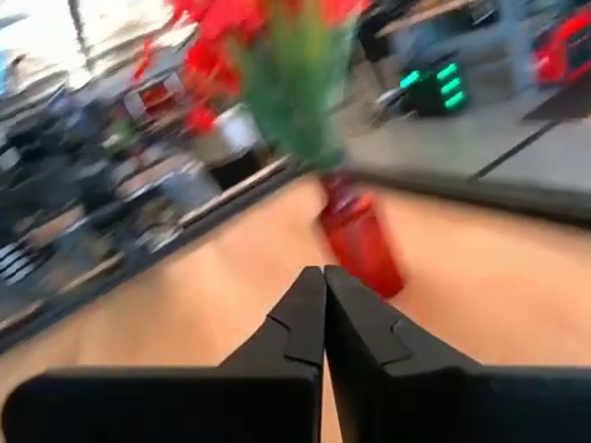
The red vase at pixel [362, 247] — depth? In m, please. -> 0.360
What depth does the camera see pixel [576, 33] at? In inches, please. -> 117.0
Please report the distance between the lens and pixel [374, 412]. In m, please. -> 0.066
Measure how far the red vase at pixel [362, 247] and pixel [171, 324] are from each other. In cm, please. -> 28.8
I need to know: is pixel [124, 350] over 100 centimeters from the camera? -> No
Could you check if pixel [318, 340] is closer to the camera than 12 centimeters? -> Yes
